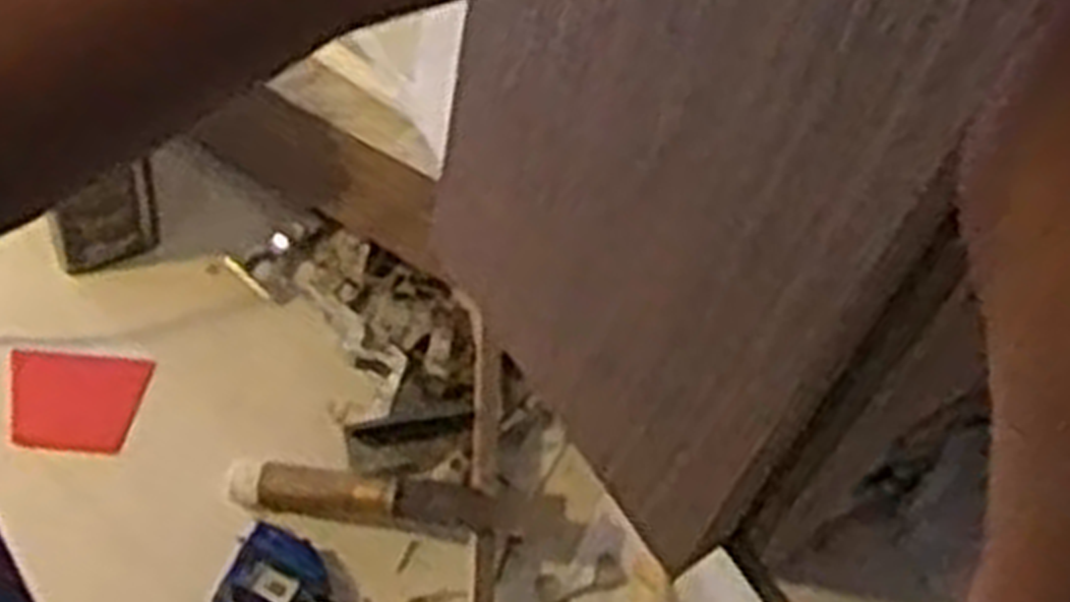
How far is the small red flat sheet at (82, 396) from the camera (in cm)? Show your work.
Edges: (8, 385), (150, 385)
Actual span: about 11.0 cm
Span in pixels = 150 - 8 = 142 px
Focal length: about 1550 px
Distance = focal length * actual span / span in pixels = 1550 * 11.0 / 142 = 120.1 cm
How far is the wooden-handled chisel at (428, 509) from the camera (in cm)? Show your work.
Edges: (226, 480), (584, 525)
Actual span: about 26.8 cm
Span in pixels = sqrt((584 - 226)^2 + (525 - 480)^2) = 361 px
Distance = focal length * actual span / span in pixels = 1550 * 26.8 / 361 = 115.1 cm
